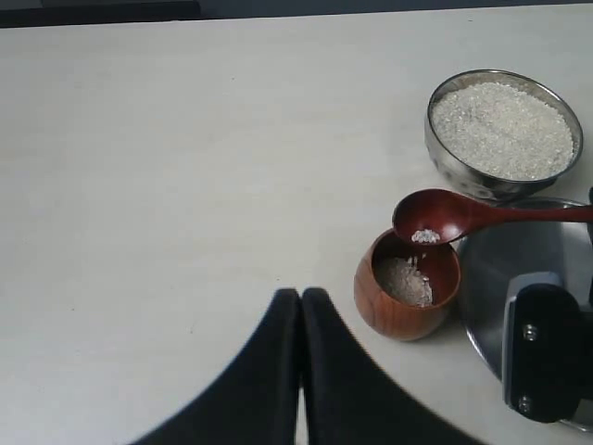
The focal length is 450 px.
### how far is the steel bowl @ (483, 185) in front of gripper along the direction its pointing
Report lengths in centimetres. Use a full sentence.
In the gripper's forward direction, the gap from the tips to the steel bowl @ (483, 185) measures 28.0 centimetres.

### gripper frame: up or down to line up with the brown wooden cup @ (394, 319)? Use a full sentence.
For pointing at the brown wooden cup @ (394, 319), the required vertical shift in the gripper's frame is down.

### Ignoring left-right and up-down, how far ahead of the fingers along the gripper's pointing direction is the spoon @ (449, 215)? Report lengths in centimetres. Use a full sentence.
The remaining forward travel before the fingers are even with the spoon @ (449, 215) is 19.9 centimetres.

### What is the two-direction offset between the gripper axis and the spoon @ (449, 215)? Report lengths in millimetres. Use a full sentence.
In the gripper frame, pointing the fingers straight at the spoon @ (449, 215) calls for a shift of 108 millimetres right and 51 millimetres down.

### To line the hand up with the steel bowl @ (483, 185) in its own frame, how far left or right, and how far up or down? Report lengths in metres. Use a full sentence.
The alignment correction needed for the steel bowl @ (483, 185) in the tool frame is 0.163 metres right and 0.056 metres down.

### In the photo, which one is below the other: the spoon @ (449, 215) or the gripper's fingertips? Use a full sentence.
The gripper's fingertips appear below the spoon @ (449, 215) in the photo.

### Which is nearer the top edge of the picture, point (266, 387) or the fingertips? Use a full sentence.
The fingertips are closer to the top edge than point (266, 387).

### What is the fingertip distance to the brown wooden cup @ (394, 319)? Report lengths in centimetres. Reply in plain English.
Straight-line range from the fingertips to the brown wooden cup @ (394, 319): 22.6 centimetres.

